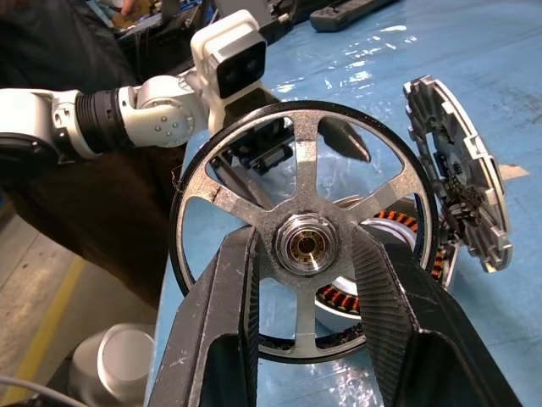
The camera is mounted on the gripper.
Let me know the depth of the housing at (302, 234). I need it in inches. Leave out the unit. 3.8
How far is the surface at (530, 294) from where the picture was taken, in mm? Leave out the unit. 197
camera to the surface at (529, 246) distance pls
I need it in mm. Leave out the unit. 220
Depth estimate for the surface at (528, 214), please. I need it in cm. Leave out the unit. 23.8
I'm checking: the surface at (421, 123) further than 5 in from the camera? Yes.
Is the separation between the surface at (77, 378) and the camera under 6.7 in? No.
